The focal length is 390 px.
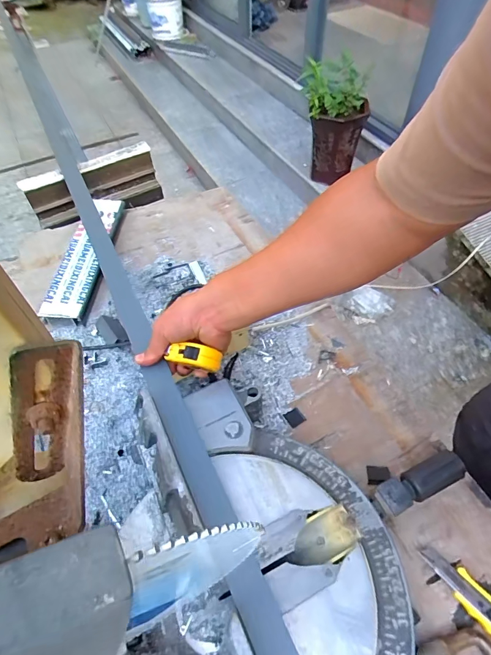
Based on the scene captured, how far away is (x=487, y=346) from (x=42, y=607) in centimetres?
171.5

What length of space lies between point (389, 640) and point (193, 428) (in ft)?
1.010

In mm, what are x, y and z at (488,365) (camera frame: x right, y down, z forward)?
(897, 141, 1448)

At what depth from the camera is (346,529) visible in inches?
17.86

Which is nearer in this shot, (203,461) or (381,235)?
(381,235)

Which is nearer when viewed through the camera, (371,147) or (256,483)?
(256,483)

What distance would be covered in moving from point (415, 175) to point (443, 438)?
4.126 feet

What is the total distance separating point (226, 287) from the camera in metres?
0.474

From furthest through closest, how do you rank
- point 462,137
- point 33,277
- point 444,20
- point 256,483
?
point 444,20 > point 33,277 > point 256,483 > point 462,137

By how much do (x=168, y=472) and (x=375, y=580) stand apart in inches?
10.15

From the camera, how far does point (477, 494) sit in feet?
1.745

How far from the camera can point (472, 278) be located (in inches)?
59.44

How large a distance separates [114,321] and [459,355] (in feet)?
4.255

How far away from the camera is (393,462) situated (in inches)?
22.05

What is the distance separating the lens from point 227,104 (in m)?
2.519

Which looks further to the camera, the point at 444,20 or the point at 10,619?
the point at 444,20

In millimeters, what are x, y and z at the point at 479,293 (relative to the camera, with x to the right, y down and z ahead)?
(905, -131, 1515)

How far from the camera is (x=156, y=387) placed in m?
0.544

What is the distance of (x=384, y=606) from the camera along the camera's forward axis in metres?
0.419

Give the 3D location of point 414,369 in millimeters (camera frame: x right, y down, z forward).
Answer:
(622, 155, 1445)

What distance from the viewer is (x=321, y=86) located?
1.465 metres

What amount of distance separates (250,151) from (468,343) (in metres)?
1.466

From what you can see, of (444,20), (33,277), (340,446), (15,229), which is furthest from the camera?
(15,229)
